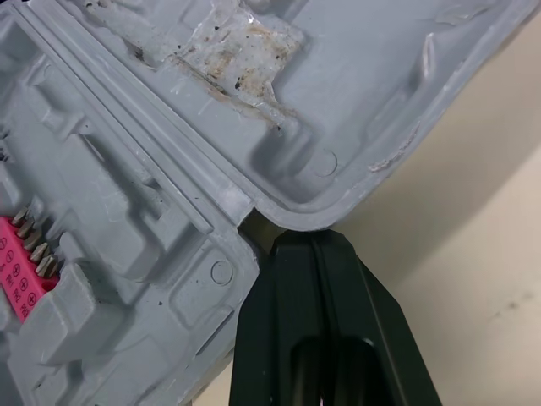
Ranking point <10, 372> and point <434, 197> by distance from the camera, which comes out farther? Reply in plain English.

It's point <10, 372>.

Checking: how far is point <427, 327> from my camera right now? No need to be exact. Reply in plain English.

It's roughly 0.08 m from the lens.

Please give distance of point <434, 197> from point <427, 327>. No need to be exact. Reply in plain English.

That's roughly 0.03 m.

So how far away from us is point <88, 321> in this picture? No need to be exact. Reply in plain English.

Point <88, 321> sits about 0.11 m away.

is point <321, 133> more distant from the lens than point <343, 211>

Yes

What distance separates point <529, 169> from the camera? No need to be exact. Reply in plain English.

It's about 0.08 m away.

